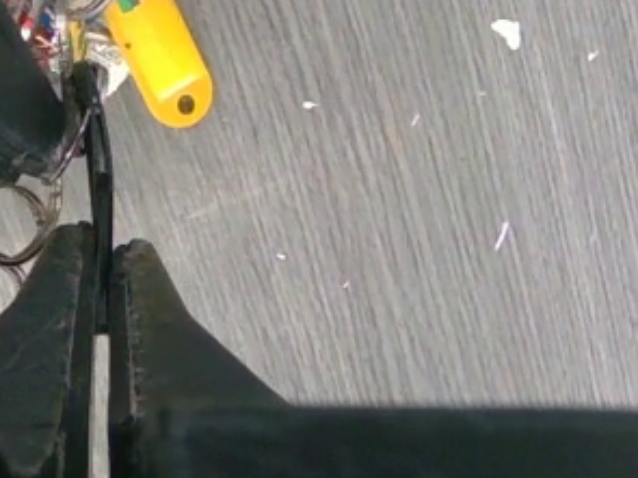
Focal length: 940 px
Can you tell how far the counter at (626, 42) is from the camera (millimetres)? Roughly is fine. 302 mm.
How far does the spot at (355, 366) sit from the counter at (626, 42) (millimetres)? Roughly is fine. 131 mm.
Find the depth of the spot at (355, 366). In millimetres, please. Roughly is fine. 323 mm.
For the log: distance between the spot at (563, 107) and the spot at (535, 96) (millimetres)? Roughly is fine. 10 mm.
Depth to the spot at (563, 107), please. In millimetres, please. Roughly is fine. 305 mm.
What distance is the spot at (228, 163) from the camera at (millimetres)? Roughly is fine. 289 mm.
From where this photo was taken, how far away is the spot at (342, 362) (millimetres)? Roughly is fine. 321 mm.
